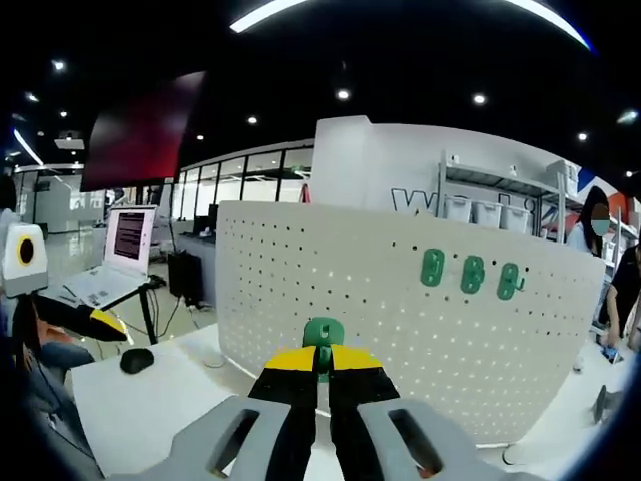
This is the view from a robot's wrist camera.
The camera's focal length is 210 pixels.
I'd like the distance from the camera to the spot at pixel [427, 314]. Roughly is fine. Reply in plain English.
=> Around 0.2 metres.
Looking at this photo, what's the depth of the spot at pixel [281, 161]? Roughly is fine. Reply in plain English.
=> 3.8 metres or so.
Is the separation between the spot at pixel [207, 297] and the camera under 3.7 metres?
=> yes
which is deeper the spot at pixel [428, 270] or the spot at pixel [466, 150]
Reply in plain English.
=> I'd go with the spot at pixel [466, 150].
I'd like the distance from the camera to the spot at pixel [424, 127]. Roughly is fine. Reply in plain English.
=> The spot at pixel [424, 127] sits about 2.2 metres away.
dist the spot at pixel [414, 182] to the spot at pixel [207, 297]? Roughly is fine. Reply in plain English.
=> It comes to 2.9 metres.
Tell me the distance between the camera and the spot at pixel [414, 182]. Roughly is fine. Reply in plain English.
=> Somewhere near 2.4 metres.
